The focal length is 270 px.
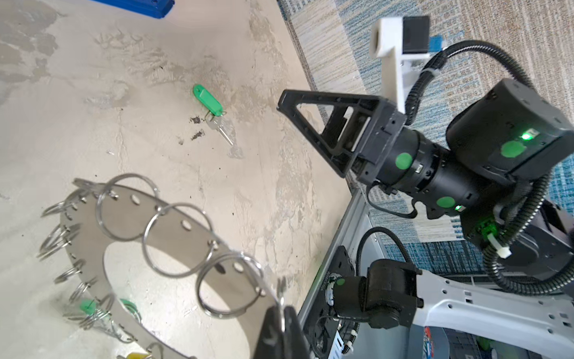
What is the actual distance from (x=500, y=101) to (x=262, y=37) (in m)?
0.408

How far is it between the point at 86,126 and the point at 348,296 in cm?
42.2

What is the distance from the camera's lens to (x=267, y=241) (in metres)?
0.402

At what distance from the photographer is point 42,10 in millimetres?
221

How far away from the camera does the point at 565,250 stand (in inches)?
10.11

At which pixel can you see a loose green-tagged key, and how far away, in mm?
(208, 99), 353 mm

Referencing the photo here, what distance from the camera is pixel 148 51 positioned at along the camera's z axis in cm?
29.9

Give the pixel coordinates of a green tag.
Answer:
[88,307]

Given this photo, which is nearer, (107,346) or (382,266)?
(107,346)

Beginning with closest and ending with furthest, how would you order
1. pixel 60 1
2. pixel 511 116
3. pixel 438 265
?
pixel 511 116 < pixel 60 1 < pixel 438 265

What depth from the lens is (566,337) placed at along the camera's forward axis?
35.4 centimetres

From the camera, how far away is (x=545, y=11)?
45.4 centimetres

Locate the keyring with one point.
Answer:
(86, 234)

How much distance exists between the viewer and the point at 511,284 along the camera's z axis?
10.98 inches

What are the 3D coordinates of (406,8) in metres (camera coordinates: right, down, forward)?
(0.240, -0.323, 0.535)

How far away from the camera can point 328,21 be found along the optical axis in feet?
2.002

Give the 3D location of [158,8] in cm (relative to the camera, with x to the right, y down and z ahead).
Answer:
(-15.2, -18.9, 30.6)

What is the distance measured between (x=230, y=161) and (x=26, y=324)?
24.2 cm

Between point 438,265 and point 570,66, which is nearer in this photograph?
point 570,66

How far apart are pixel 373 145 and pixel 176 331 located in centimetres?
24.8
